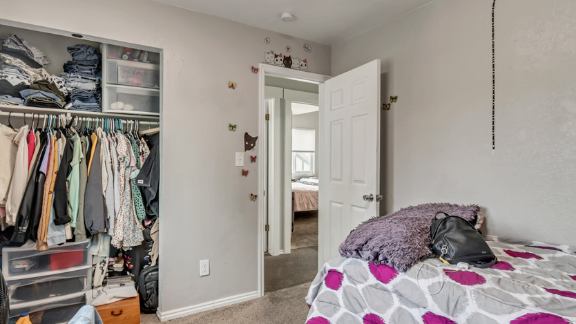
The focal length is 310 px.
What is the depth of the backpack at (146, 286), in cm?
236.9
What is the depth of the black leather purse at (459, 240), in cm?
144.9
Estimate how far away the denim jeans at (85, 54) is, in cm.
235.4
